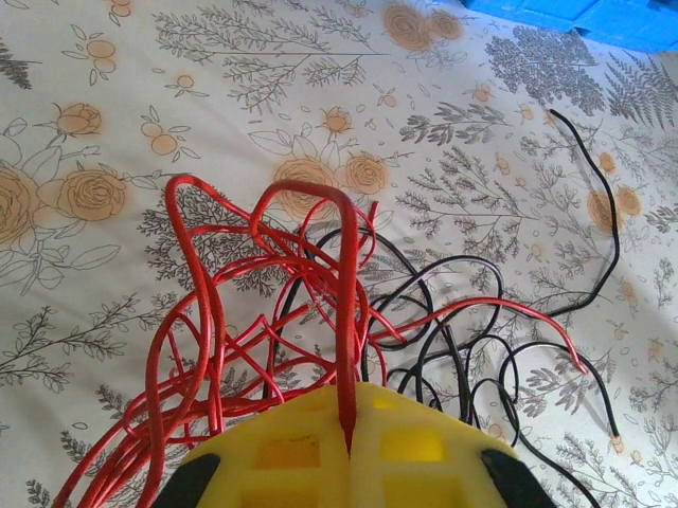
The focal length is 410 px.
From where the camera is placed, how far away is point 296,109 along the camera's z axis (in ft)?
0.820

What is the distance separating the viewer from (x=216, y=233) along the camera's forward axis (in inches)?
8.16

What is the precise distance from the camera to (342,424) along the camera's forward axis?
73 mm

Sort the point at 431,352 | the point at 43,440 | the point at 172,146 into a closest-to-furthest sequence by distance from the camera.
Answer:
the point at 43,440
the point at 172,146
the point at 431,352

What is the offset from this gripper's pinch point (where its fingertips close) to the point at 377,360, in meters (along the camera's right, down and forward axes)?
(0.017, 0.022, 0.127)

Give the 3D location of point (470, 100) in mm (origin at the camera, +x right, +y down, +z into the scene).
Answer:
(99, -120, 317)

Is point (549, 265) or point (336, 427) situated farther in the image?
point (549, 265)

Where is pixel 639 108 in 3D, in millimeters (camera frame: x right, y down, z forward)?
(304, -150, 419)

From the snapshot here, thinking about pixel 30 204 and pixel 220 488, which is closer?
pixel 220 488

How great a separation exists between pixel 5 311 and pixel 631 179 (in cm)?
46.0

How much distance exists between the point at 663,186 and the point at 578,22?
17.4 cm

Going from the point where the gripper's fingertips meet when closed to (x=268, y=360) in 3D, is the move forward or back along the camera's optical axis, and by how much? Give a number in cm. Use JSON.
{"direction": "forward", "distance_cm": 10.3}

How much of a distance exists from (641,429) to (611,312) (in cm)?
8.1

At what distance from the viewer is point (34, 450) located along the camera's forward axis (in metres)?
0.154

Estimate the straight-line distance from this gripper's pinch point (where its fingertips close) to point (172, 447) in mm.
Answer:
117

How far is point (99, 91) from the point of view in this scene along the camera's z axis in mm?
206

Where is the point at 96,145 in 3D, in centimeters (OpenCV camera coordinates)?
(-11.9, -5.3, 19.8)

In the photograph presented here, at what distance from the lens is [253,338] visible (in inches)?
7.75

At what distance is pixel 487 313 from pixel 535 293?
0.154ft

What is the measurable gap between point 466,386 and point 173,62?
244mm

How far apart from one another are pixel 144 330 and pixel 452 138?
0.234 meters

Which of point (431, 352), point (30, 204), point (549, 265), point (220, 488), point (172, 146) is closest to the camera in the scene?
point (220, 488)

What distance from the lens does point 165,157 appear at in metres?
0.209

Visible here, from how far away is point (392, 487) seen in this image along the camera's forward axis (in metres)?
0.055

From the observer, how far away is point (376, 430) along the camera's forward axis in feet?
0.229

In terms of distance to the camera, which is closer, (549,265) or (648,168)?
(549,265)

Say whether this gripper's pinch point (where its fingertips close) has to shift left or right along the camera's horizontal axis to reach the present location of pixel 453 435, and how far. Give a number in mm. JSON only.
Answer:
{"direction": "right", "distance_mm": 17}
